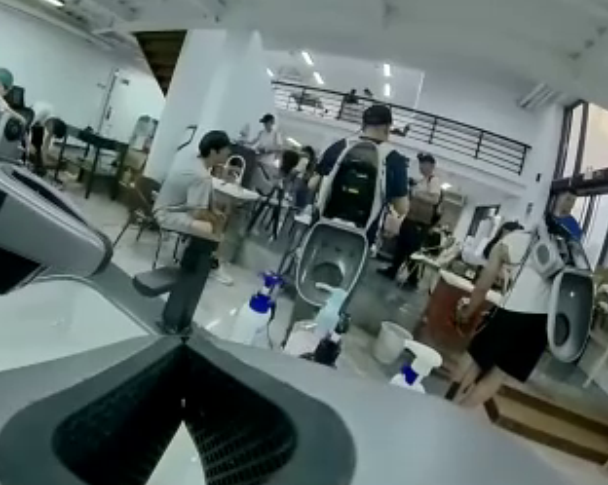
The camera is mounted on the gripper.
Check whether the distance from the camera to the spot at 371,123 exceeds 110 cm. True or false? True.
I need to know if the spot at 94,287 is closer than 82 cm to the camera. True or false? True.
Which object has the greater depth, the spot at 238,236 or the spot at 402,374? spot at 238,236
Out of the spot at 127,28 and the spot at 96,332, which is closer in? spot at 96,332
